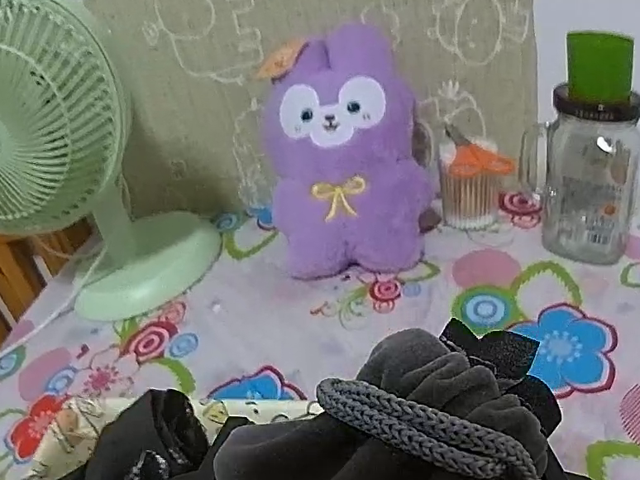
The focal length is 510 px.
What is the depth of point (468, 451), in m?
0.073
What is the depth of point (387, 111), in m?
0.400
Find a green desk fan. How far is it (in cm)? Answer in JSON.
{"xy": [13, 96], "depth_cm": 26.3}
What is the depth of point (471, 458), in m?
0.072
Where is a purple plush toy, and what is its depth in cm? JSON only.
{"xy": [353, 193], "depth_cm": 39.9}
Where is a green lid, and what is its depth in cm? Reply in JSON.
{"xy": [597, 55], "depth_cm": 31.0}
